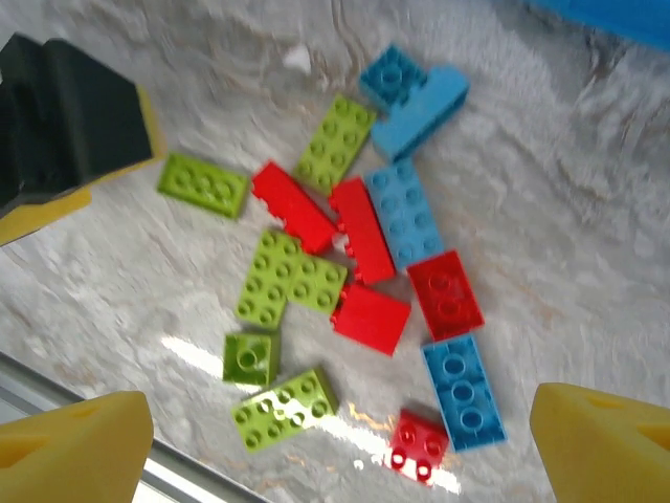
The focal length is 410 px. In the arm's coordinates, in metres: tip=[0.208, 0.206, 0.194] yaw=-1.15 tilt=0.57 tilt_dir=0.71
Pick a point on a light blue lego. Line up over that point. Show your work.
Light blue lego: pixel (471, 416)
Spot straight below the gripper: (385, 338)
Error right in the image ≈ 0.049 m
Error up in the image ≈ -0.046 m
Image right, in the arm's axes = (cos(yaw), sin(yaw)) = (cos(-1.15), sin(-1.15)) = (0.408, -0.913)
Image up, in the arm's axes = (-sin(yaw), cos(yaw)) = (0.913, 0.408)
Move = error right × image right + error up × image up = 0.049 × (0.408, -0.913) + (-0.046) × (0.913, 0.408) = (-0.022, -0.064) m
Goal = tip + move = (0.208, 0.206) + (-0.022, -0.064) = (0.186, 0.142) m
Distance to move = √((-0.022)² + (-0.064)²) = 0.068 m
Lined up to begin with (within 0.02 m)? 0.068 ≥ 0.02, so no
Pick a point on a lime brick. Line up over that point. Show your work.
Lime brick: pixel (268, 418)
Spot straight below the gripper: (385, 338)
Error right in the image ≈ -0.077 m
Error up in the image ≈ -0.051 m
Image right, in the arm's axes = (cos(yaw), sin(yaw)) = (cos(-1.15), sin(-1.15)) = (0.408, -0.913)
Image up, in the arm's axes = (-sin(yaw), cos(yaw)) = (0.913, 0.408)
Move = error right × image right + error up × image up = -0.077 × (0.408, -0.913) + (-0.051) × (0.913, 0.408) = (-0.078, 0.049) m
Goal = tip + move = (0.208, 0.206) + (-0.078, 0.049) = (0.130, 0.255) m
Distance to move = √((-0.078)² + 0.049²) = 0.092 m
Lined up to begin with (within 0.02 m)? 0.092 ≥ 0.02, so no
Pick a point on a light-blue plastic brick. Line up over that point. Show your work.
Light-blue plastic brick: pixel (433, 102)
Spot straight below the gripper: (385, 338)
Error right in the image ≈ 0.033 m
Error up in the image ≈ 0.138 m
Image right, in the arm's axes = (cos(yaw), sin(yaw)) = (cos(-1.15), sin(-1.15)) = (0.408, -0.913)
Image up, in the arm's axes = (-sin(yaw), cos(yaw)) = (0.913, 0.408)
Move = error right × image right + error up × image up = 0.033 × (0.408, -0.913) + 0.138 × (0.913, 0.408) = (0.139, 0.026) m
Goal = tip + move = (0.208, 0.206) + (0.139, 0.026) = (0.347, 0.232) m
Distance to move = √(0.139² + 0.026²) = 0.141 m
Lined up to begin with (within 0.02 m)? 0.141 ≥ 0.02, so no
